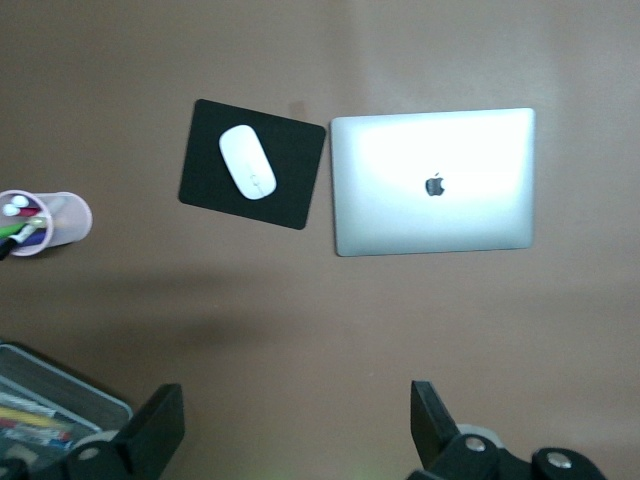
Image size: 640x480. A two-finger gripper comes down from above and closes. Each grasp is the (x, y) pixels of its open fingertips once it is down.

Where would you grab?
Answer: [[226, 173], [271, 152]]

